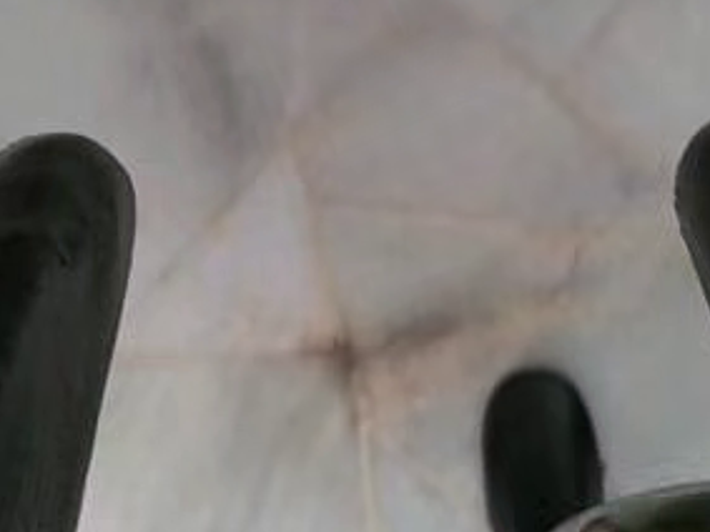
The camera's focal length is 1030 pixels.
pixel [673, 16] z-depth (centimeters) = 65.7
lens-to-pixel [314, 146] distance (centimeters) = 68.0
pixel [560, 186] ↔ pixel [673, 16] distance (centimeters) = 13.6
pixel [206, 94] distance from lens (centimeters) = 68.9
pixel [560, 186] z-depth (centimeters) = 66.2
